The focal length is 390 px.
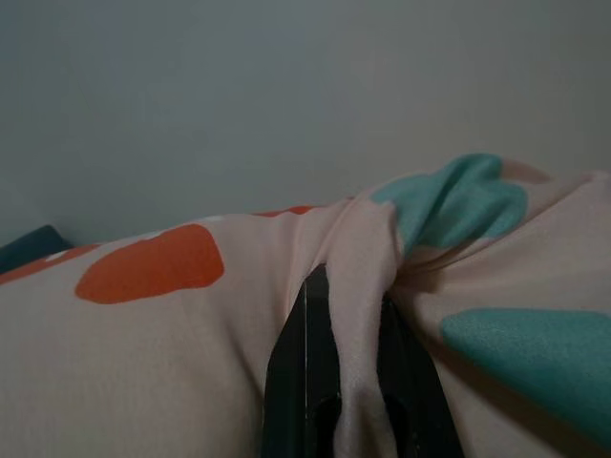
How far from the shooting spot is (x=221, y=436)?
0.235ft

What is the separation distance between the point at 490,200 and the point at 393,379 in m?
0.065

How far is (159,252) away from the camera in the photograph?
119 millimetres

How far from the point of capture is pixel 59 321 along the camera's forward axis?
98mm

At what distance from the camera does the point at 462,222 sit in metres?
0.106

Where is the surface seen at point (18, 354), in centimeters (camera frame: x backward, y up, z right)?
(-9.1, -3.1, -6.9)

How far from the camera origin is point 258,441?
0.245 feet

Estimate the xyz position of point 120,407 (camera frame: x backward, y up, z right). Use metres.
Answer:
(-0.076, -0.037, -0.037)

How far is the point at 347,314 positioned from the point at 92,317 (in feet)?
0.216

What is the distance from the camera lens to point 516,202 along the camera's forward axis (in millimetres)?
112

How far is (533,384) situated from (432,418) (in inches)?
0.92

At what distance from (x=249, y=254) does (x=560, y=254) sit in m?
0.087

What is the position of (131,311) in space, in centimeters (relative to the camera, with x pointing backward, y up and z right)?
(-9.6, -2.2, -4.4)

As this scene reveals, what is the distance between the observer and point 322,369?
0.069 m

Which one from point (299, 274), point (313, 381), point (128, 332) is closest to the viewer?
point (313, 381)

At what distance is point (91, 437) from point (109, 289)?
1.58 inches

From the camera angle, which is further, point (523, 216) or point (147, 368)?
point (523, 216)

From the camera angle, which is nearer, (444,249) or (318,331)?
(318,331)

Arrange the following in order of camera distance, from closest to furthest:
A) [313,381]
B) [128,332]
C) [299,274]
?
[313,381]
[128,332]
[299,274]

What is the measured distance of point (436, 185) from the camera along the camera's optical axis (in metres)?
0.108

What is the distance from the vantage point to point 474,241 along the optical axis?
0.346 feet

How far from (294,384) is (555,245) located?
0.080m

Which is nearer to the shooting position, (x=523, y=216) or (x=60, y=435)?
(x=60, y=435)
